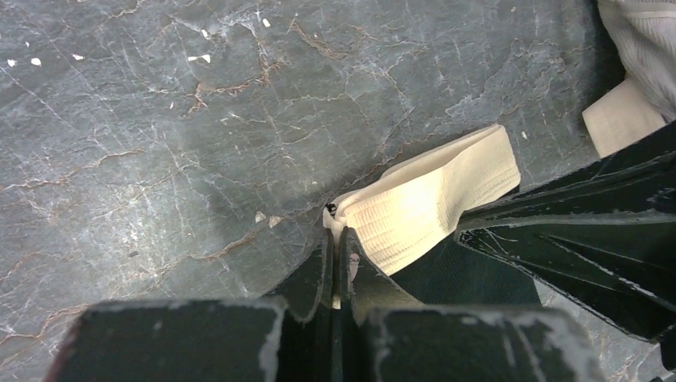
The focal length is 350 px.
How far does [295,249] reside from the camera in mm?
174

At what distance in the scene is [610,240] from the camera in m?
0.121

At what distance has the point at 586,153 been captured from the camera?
0.237 metres

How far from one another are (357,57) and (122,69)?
104mm

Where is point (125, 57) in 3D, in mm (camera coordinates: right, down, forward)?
(-86, -54, 142)

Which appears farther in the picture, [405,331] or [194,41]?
[194,41]

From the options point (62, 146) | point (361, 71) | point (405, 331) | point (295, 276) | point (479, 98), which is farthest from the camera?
point (479, 98)

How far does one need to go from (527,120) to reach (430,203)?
0.102 metres

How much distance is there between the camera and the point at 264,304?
0.112 feet

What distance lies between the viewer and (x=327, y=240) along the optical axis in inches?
4.89

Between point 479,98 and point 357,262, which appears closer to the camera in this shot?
point 357,262

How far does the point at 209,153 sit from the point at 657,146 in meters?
0.167

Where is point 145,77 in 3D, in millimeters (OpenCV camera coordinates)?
(-80, -47, 145)

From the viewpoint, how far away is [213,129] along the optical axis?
6.13 inches

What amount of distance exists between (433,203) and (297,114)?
0.257 feet

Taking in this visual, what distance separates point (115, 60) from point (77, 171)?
0.155 ft

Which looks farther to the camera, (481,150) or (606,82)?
(606,82)

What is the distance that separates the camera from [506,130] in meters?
0.211

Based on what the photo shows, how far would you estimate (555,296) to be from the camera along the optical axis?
0.774ft

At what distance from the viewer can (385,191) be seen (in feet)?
0.524

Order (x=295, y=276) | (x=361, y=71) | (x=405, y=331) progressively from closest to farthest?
(x=405, y=331)
(x=295, y=276)
(x=361, y=71)

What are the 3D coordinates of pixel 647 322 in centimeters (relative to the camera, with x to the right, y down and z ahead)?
(11.3, 4.8, 12.4)

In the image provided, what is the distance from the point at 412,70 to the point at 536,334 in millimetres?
174
